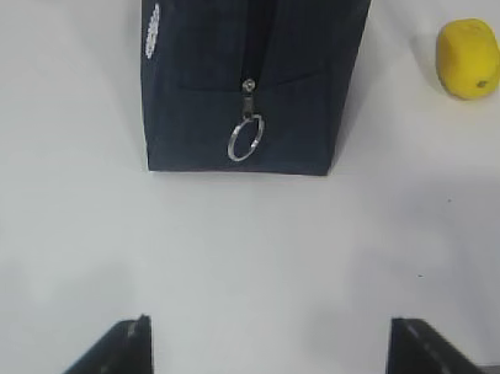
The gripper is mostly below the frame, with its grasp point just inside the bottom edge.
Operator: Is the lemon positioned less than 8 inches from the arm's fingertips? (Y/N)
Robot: N
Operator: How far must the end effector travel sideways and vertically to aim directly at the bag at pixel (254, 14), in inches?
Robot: Left 0.2 inches, up 2.0 inches
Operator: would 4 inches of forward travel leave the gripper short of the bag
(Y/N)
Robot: Y
